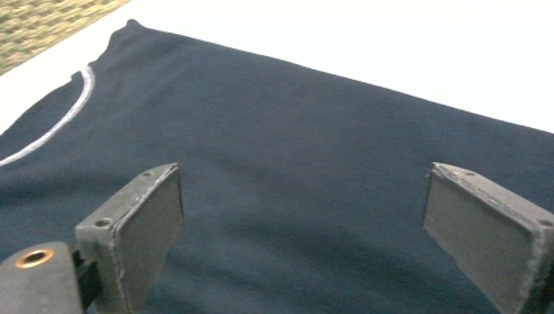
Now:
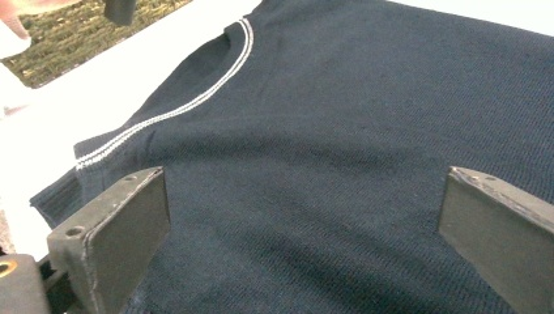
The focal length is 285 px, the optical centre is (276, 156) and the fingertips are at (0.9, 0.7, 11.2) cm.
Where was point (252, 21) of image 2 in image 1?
[95, 68]
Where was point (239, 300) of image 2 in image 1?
out of view
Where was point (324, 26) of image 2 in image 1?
[157, 68]
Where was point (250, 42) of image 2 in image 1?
[90, 88]
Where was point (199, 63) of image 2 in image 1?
[42, 111]
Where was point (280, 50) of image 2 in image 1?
[114, 93]
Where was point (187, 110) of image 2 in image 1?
[18, 158]
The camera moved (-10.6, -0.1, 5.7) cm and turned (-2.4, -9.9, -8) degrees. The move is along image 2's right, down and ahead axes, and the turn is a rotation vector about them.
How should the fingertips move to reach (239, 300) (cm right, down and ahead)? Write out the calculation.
Same point in image 1: out of view, so can't triangulate
Depth by eye ≈ 13.7 cm
Right of the camera = (x - centre x) · depth / focal length = (239 - 276) · 13.7 / 285 = -1.8 cm
Down from the camera = (y - centre y) · depth / focal length = (300 - 156) · 13.7 / 285 = 6.9 cm
Offset = (right, down, depth) - fingertips = (-1.8, 6.9, 13.7) - (0.9, 0.7, 11.2) = (-2.7, 6.2, 2.5) cm
Is that point where the fingertips would close? no
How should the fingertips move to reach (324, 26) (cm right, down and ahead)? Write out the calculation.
Same point in image 1: (157, 68)
Lens distortion: small
Without the rotation = (157, 68) rotated by (2.4, 9.9, 8) degrees = (223, 48)
Shift in x = 223 - 324 = -101 px
Pixels from centre = 223 - 276 = -53 px
Depth = (focal length · move right - pixels from centre · move ahead) / shift = (285 · (-10.6) - (-53) · 5.7) / (-101) = (-3021 - (-302.1)) / (-101) = -2718.9 / (-101) = 26.9 cm
Right of the camera = (x - centre x) · depth / focal length = (324 - 276) · 26.9 / 285 = 4.5 cm
Down from the camera = (y - centre y) · depth / focal length = (26 - 156) · 26.9 / 285 = -12.3 cm
Offset = (right, down, depth) - fingertips = (4.5, -12.3, 26.9) - (0.9, 0.7, 11.2) = (3.6, -13.0, 15.7) cm
Is that point where the fingertips would close? no
